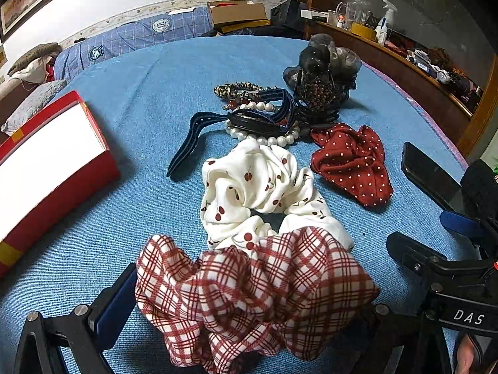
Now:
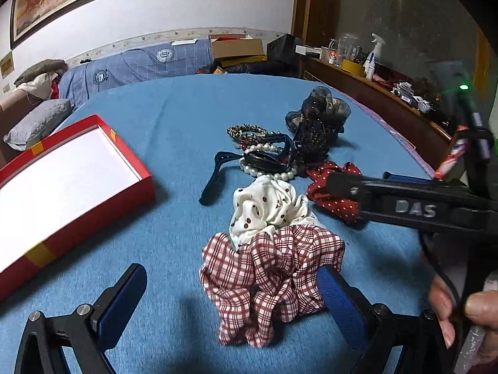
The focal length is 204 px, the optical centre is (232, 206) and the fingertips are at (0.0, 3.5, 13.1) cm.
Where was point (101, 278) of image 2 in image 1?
[60, 276]
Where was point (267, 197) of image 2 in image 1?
[252, 173]
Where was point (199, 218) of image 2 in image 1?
[167, 198]
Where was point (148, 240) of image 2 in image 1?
[107, 230]
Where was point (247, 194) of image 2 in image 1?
[220, 168]
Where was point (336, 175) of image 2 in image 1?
[350, 141]
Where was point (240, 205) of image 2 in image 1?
[212, 184]
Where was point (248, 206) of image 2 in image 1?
[221, 188]
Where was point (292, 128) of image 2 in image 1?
[292, 85]
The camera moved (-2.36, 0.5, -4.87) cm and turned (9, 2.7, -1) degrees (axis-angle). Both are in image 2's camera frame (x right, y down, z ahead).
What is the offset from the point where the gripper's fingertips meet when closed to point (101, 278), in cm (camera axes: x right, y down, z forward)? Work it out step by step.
Same point in image 1: (60, 276)
Lens distortion: too large to triangulate
Depth: about 13.7 cm
Right of the camera: about -10.9 cm
Down from the camera: about 6.0 cm
Offset = (right, down, depth) - fingertips = (-10.9, 6.0, 13.7) - (0.0, 3.5, 13.1) = (-10.9, 2.5, 0.6) cm
Between the fingers? no
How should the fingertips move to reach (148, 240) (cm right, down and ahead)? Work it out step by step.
Same point in image 1: (107, 230)
Lens distortion: too large to triangulate
Depth: about 16.7 cm
Right of the camera: about -7.4 cm
Down from the camera: about 3.0 cm
Offset = (right, down, depth) - fingertips = (-7.4, 3.0, 16.7) - (0.0, 3.5, 13.1) = (-7.4, -0.5, 3.6) cm
Between the fingers? no
